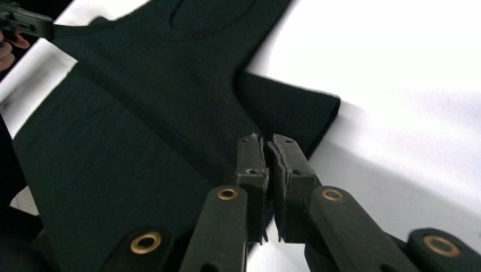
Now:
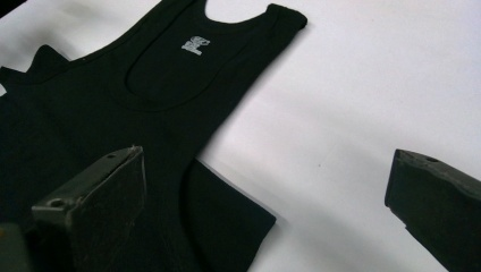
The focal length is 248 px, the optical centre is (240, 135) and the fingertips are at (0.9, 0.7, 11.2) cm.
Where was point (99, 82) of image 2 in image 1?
[145, 29]
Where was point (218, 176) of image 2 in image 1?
[268, 79]
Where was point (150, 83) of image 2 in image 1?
[193, 18]
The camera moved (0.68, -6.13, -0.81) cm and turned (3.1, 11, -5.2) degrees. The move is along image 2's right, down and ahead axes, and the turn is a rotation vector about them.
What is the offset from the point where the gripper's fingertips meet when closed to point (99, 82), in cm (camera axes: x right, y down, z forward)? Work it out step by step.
Match in image 1: (145, 29)
Lens distortion: small
With the camera's turn undone = (145, 29) rotated by (-3.1, -11, 5.2) degrees = (99, 25)
Disparity in y = 25 − 82 = -57 px
Pixels from centre = 25 − 135 = -110 px
Depth = (focal length × move down − pixels from centre × move ahead) ÷ disparity = (248 × (-6.13) − (-110) × (-0.81)) ÷ (-57) = (-1520.24 − 89.1) ÷ (-57) = -1609.34 ÷ (-57) = 28.2 cm
Right of the camera ≈ -16.2 cm
Down from the camera ≈ -6.2 cm
Offset = (right, down, depth) − fingertips = (-16.2, -6.2, 28.2) − (0.9, 0.7, 11.2) = (-17.1, -6.9, 17.0) cm
Between the fingers? no
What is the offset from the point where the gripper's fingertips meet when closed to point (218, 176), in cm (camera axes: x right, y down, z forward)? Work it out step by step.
Match in image 1: (268, 79)
Lens distortion: small
With the camera's turn undone = (268, 79) rotated by (-3.1, -11, 5.2) degrees = (225, 94)
Disparity in y = 94 − 176 = -82 px
Pixels from centre = 94 − 135 = -41 px
Depth = (focal length × move down − pixels from centre × move ahead) ÷ disparity = (248 × (-6.13) − (-41) × (-0.81)) ÷ (-82) = (-1520.24 − 33.21) ÷ (-82) = -1553.45 ÷ (-82) = 18.9 cm
Right of the camera = (x − centre x) × depth ÷ focal length = (218 − 240) × 18.9 ÷ 248 = -1.7 cm
Down from the camera = (y − centre y) × depth ÷ focal length = (176 − 135) × 18.9 ÷ 248 = 3.1 cm
Offset = (right, down, depth) − fingertips = (-1.7, 3.1, 18.9) − (0.9, 0.7, 11.2) = (-2.6, 2.4, 7.7) cm
Between the fingers? no
